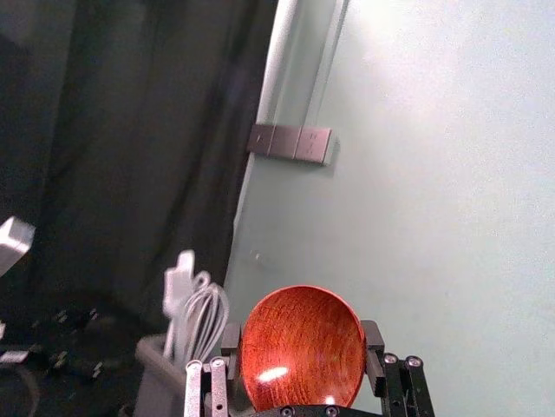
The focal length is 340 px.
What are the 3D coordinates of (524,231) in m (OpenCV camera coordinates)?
(0.480, 0.043, 0.657)

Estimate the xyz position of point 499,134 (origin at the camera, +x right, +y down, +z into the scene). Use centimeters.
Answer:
(45.8, -15.4, 69.5)

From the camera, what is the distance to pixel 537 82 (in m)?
0.666

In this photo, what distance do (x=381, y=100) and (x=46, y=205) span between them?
82.7cm

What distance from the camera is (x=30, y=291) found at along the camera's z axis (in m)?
0.781

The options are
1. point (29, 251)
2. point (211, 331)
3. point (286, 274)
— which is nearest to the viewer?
point (211, 331)

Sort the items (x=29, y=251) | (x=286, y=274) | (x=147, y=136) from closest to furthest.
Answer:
(x=29, y=251)
(x=147, y=136)
(x=286, y=274)

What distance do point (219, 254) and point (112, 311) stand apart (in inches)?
12.63

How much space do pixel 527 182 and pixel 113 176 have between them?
3.012ft

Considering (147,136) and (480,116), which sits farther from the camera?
(147,136)

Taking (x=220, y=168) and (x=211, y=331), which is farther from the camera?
(x=220, y=168)

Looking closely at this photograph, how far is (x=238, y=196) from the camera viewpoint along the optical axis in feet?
3.410

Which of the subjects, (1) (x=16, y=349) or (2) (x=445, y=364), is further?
(2) (x=445, y=364)

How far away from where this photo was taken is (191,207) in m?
0.975

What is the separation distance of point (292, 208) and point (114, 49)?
58.0cm

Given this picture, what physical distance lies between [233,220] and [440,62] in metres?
0.679

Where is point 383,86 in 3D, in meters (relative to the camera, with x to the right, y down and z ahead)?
(0.264, -0.304, 0.841)

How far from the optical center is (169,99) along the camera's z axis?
2.899 ft

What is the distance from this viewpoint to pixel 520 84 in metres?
0.682

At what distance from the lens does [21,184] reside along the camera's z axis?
2.362 feet

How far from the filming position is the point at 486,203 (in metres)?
0.697

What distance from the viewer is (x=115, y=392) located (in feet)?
1.695

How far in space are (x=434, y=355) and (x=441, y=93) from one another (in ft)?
1.886
